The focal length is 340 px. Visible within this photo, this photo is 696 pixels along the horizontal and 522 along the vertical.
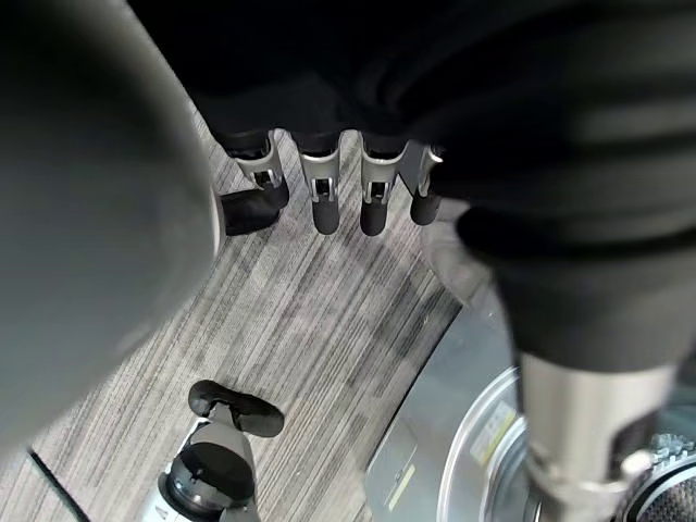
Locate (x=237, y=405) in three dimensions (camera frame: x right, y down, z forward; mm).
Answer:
(-211, 224, 611)

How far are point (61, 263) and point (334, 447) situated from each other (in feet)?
2.265

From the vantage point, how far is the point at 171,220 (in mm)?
156

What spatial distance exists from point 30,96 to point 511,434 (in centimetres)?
55.1

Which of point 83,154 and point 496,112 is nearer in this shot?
point 496,112

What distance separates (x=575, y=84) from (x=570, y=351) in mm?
50

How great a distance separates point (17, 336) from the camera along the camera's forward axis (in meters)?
0.112

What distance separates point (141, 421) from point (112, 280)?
0.611m

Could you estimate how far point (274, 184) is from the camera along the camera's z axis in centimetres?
14.5

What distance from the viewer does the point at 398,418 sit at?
67.4cm

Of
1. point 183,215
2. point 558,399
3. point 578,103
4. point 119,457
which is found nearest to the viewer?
point 578,103

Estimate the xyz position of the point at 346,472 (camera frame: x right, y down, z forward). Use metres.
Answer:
(-0.019, 0.408, 0.723)

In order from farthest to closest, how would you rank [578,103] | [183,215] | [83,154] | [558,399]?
1. [183,215]
2. [83,154]
3. [558,399]
4. [578,103]

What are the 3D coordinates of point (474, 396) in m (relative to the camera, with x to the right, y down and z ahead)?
(0.187, 0.182, 0.532)

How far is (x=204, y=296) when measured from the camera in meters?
0.591

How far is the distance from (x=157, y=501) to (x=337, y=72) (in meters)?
0.392

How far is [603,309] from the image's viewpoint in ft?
0.204

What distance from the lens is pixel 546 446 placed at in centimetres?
8.7

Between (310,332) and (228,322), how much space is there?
14.7 centimetres

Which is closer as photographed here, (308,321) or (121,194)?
(121,194)

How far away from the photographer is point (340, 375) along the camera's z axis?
26.56 inches

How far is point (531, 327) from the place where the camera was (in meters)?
0.066

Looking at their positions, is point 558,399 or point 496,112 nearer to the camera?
point 496,112
